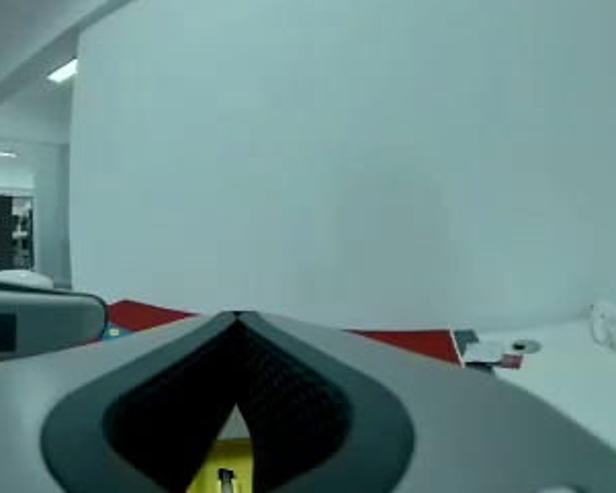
viewer distance to the point at (91, 138) (cm): 115
the point at (152, 168) distance from lens (cm): 104
the point at (363, 248) distance from lens (cm): 85
the point at (393, 232)-the point at (162, 191) closer to camera: point at (393, 232)
